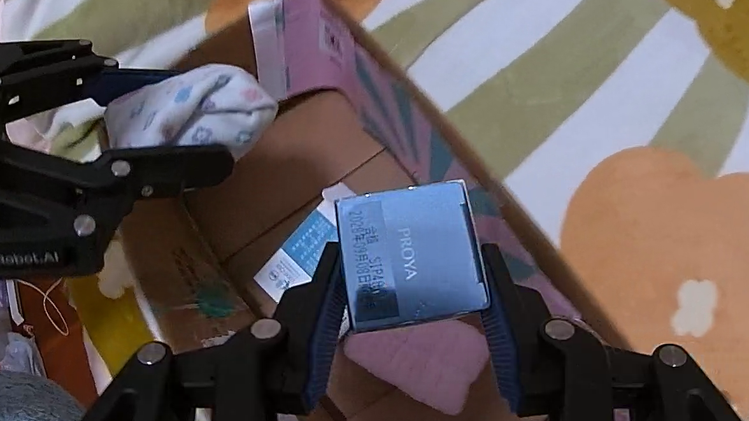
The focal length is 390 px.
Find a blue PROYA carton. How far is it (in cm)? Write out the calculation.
Position in the image: (412, 251)
Edge pixels: (341, 267), (479, 245)
Apparent size = √((479 − 341)² + (267 − 245)²) = 140 px
Real size ≈ 3.6 cm
Depth = focal length × real size ÷ apparent size = 390 × 3.6 ÷ 140 = 10.0 cm
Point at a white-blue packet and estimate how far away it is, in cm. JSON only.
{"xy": [300, 251], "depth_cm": 23.2}
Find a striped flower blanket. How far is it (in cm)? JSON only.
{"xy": [632, 79], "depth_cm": 31.4}
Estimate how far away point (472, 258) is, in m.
0.098
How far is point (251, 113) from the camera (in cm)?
14.5
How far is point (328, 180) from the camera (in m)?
0.276
